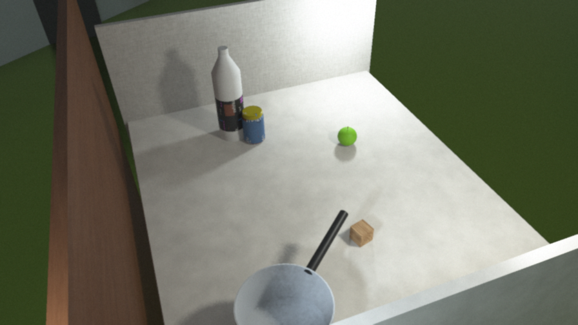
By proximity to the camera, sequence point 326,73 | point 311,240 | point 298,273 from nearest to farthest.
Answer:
point 298,273, point 311,240, point 326,73

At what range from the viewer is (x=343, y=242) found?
117.5 cm

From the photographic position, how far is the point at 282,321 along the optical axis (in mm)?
1004

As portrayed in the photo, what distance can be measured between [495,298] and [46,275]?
1925mm

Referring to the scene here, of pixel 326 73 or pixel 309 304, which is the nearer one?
pixel 309 304

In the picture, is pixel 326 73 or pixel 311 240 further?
pixel 326 73

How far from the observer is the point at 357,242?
3.813 ft

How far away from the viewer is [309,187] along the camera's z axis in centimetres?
133.7

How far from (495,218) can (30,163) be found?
2446mm

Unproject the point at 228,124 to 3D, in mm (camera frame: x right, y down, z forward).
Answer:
(-194, -120, 1472)

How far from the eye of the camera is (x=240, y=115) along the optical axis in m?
1.467

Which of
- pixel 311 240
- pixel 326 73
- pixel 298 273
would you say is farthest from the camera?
pixel 326 73

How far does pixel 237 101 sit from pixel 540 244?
0.925m

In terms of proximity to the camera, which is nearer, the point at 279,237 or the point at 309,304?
the point at 309,304

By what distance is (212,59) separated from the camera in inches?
62.60

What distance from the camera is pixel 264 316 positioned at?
1.014 m

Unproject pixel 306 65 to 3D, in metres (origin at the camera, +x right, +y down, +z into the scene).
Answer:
(0.067, -0.366, 1.740)

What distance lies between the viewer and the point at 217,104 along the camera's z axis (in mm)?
1442

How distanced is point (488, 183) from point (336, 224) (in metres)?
1.634

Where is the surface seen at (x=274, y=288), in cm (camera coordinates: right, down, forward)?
(-3.2, 28.2, 103.1)

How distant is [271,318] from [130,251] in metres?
0.364

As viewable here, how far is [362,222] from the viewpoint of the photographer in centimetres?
116.9

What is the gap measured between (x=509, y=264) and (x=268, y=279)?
510mm
